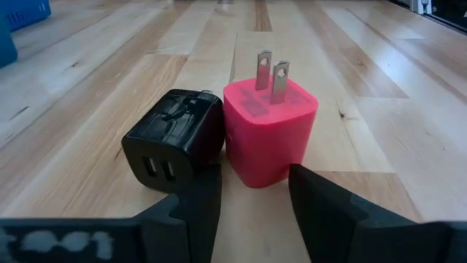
Direction check: does moving the black charger block seen at column 174, row 140 to the small pink plug cube seen at column 269, row 135 mean going left or right in the image?

right

Robot gripper fingers open to 7.8cm: is the black charger block seen at column 174, row 140 narrow enough to fit between them?

yep

